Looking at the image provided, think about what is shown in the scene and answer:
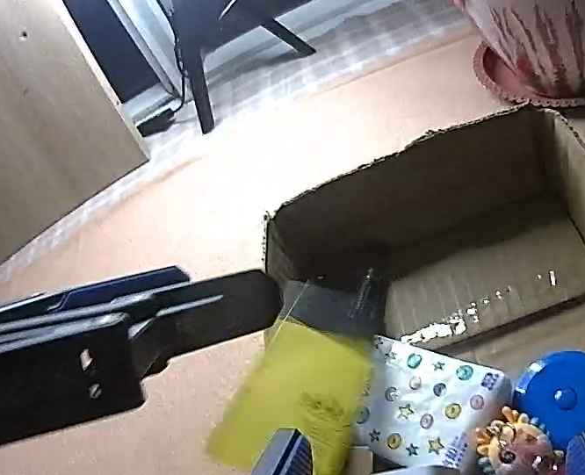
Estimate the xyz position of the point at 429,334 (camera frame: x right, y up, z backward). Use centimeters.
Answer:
(7.1, -5.1, -27.3)

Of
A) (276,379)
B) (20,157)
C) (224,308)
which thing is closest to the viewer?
(224,308)

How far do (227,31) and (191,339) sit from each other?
60.2 centimetres

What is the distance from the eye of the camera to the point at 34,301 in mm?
185

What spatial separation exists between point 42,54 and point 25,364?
0.540m

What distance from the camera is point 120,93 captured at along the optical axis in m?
0.709

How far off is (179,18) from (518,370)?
470mm

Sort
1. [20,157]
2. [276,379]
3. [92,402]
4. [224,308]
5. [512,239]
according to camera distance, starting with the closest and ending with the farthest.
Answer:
[92,402] → [224,308] → [276,379] → [512,239] → [20,157]

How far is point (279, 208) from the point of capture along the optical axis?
1.012 feet

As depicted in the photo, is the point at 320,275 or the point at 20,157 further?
the point at 20,157

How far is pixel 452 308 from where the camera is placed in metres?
0.276

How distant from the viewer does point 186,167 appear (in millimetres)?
540

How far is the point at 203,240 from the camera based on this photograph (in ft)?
1.451

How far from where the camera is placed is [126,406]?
108mm

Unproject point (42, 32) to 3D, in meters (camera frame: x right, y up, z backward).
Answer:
(-0.285, 0.224, -0.520)

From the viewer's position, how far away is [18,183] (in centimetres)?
61.0

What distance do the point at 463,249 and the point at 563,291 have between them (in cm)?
6.6

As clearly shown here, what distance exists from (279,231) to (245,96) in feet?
1.070

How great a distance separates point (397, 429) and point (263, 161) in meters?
0.305

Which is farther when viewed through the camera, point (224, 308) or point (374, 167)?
point (374, 167)

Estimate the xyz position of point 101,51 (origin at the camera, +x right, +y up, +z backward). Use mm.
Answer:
(-263, 244, -658)

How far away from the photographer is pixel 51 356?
0.334ft
